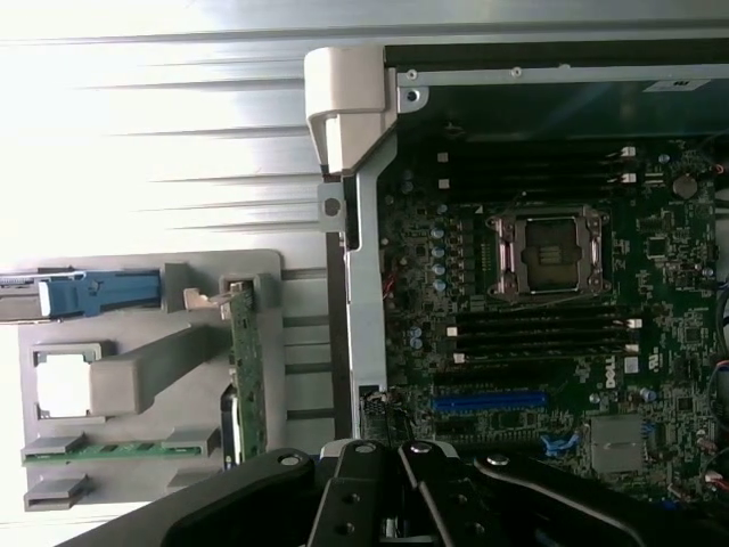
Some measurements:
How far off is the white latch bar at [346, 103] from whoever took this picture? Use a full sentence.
The white latch bar at [346, 103] lies at roughly 0.206 metres from the camera.
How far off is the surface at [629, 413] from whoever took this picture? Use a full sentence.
The surface at [629, 413] lies at roughly 0.371 metres from the camera.
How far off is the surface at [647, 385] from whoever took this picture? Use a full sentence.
The surface at [647, 385] lies at roughly 0.371 metres from the camera.
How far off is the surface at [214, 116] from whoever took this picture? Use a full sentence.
The surface at [214, 116] lies at roughly 0.371 metres from the camera.
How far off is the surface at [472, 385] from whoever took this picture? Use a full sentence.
The surface at [472, 385] lies at roughly 0.365 metres from the camera.
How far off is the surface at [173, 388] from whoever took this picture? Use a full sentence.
The surface at [173, 388] lies at roughly 0.372 metres from the camera.
